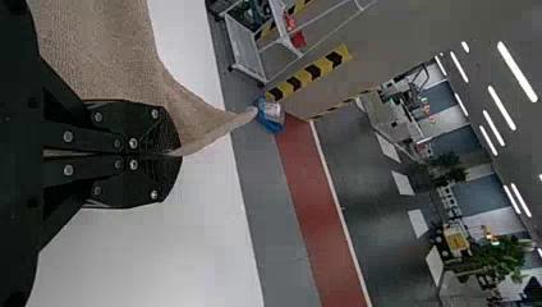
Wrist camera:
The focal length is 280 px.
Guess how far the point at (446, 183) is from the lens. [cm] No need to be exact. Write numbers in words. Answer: One thousand three hundred thirteen centimetres
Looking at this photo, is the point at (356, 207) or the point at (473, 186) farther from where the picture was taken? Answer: The point at (473, 186)
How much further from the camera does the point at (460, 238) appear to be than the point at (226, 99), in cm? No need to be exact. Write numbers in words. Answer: Five hundred four centimetres
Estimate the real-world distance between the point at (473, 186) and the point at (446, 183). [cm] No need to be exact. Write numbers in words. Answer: One hundred fourteen centimetres
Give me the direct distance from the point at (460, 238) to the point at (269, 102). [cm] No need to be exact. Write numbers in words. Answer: Seven hundred twenty-five centimetres
